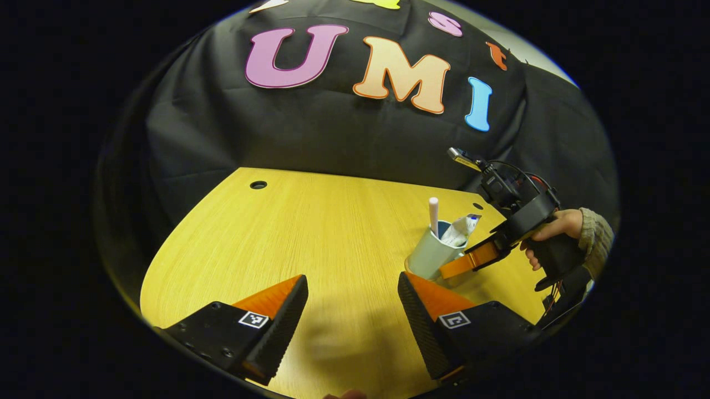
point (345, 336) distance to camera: 18.1 cm.
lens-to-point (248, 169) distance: 57.2 cm.
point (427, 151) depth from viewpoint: 63.2 cm.
